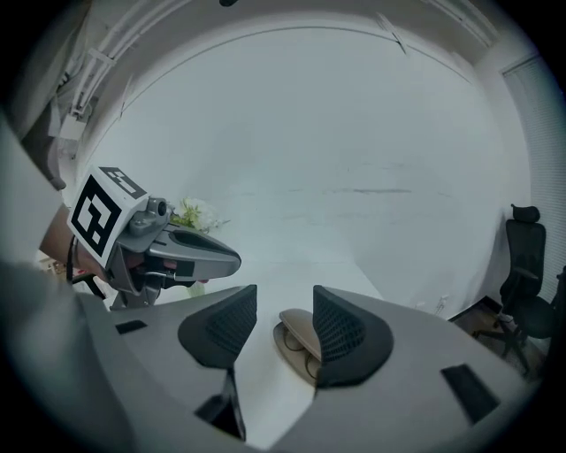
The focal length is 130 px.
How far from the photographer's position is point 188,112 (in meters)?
0.495

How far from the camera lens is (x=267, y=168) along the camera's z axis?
509mm

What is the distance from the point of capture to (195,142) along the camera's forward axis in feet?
1.712

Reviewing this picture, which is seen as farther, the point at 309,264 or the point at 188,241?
the point at 309,264

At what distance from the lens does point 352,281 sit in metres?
0.408

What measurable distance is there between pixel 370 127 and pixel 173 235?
2.294ft

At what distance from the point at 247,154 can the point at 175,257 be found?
0.512 meters

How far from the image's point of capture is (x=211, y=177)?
545 millimetres

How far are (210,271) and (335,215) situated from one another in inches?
18.84

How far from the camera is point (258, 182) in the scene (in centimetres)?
52.4

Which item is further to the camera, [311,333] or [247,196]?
[247,196]

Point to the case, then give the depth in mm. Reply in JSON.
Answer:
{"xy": [295, 325], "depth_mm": 191}

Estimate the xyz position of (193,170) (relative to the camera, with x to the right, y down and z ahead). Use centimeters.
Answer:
(-44.0, -25.7, 55.0)

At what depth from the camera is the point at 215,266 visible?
14.0 cm

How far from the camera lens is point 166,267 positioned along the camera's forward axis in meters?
0.113

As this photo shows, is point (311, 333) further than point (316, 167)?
No

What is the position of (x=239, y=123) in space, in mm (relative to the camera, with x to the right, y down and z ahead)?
(-195, -434, 485)

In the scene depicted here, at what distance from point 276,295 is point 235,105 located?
0.783m
